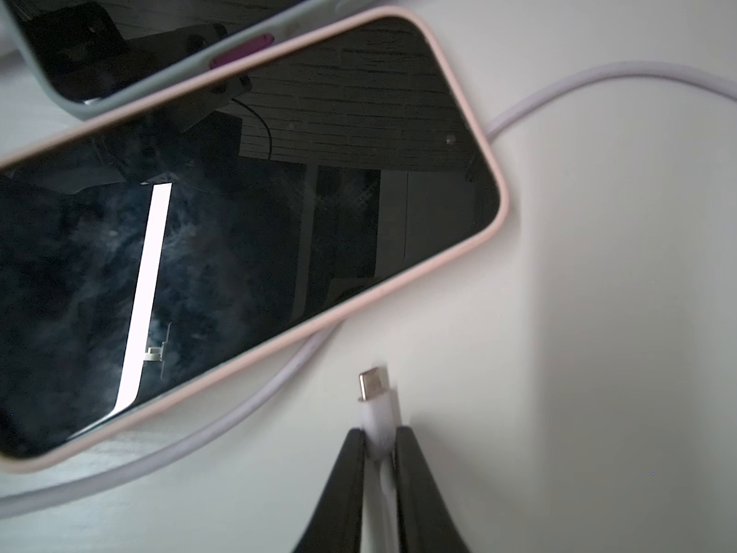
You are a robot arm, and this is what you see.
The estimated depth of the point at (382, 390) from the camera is 101 mm.
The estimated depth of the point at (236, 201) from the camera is 96 mm.
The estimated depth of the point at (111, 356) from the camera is 89 mm.
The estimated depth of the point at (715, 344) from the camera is 113 mm.
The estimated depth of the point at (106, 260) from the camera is 91 mm.
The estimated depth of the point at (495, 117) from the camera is 113 mm.
